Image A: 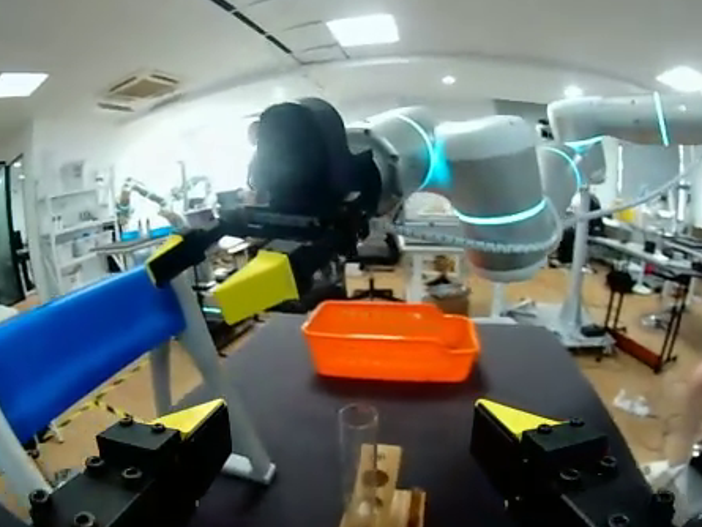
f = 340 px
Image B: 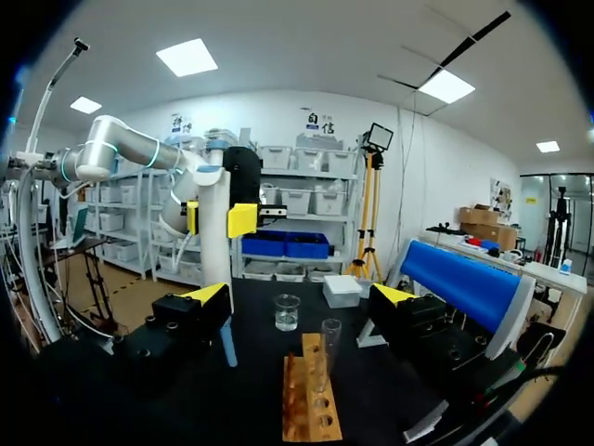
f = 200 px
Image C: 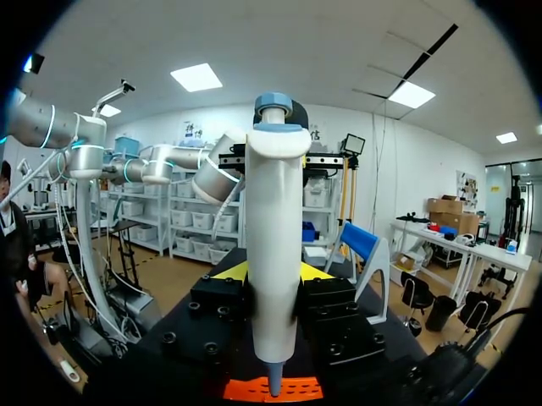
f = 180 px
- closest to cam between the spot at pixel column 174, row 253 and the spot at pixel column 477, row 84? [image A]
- The spot at pixel column 174, row 253 is closer to the camera.
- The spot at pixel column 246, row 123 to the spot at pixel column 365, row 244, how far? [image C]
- Just about 2.78 meters.
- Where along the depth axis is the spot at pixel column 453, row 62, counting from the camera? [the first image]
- It's about 3.23 meters away.
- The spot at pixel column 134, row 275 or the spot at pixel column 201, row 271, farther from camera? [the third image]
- The spot at pixel column 201, row 271, I'd say.
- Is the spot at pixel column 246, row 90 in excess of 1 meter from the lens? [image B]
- Yes.
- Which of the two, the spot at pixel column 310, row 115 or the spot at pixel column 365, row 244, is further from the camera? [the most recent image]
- The spot at pixel column 310, row 115 sits farther back.
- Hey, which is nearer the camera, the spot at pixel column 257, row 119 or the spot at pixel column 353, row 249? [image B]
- That would be the spot at pixel column 353, row 249.
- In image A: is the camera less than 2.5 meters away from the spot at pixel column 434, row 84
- No.
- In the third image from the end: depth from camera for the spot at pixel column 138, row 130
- It's about 4.36 meters away.
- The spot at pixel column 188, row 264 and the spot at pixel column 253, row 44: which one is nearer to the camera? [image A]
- Looks like the spot at pixel column 188, row 264.
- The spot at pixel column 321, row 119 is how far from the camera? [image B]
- The depth is 2.34 meters.
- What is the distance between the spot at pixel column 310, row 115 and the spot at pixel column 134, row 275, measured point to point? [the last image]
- Just about 3.26 meters.
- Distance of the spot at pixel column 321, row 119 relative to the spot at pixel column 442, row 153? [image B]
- Looks like 2.04 meters.
